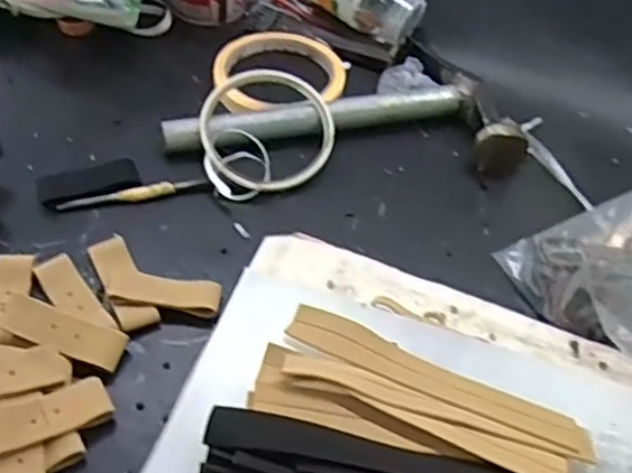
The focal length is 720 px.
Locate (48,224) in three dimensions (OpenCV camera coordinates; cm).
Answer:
(-15.9, -0.7, 42.0)

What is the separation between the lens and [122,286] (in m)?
0.386

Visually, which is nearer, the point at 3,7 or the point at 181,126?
the point at 181,126

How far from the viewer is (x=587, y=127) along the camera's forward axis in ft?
1.722

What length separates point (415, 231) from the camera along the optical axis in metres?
0.447

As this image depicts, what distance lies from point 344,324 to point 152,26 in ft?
1.038

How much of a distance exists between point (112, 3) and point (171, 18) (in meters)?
0.075

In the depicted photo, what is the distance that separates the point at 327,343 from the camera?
0.329m

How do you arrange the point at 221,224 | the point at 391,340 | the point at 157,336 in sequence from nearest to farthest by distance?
the point at 391,340 → the point at 157,336 → the point at 221,224

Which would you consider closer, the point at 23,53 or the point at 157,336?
the point at 157,336

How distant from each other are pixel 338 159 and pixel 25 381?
0.797 feet

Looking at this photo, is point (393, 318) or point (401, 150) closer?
point (393, 318)

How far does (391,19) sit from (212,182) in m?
0.197

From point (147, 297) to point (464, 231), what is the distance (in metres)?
0.197

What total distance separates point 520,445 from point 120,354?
0.640ft

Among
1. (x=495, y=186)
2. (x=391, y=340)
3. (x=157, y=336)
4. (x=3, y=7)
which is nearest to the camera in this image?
(x=391, y=340)

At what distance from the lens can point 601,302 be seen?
371mm

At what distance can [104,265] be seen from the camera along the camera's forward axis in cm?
39.7

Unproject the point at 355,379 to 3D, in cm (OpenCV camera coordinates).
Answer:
(1.7, 6.2, 31.4)

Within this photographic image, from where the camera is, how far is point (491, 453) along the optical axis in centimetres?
29.7

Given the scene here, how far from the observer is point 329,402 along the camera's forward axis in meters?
0.306

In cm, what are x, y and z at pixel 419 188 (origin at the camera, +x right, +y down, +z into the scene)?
(6.7, -3.1, 47.1)

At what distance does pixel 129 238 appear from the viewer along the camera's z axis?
0.417m
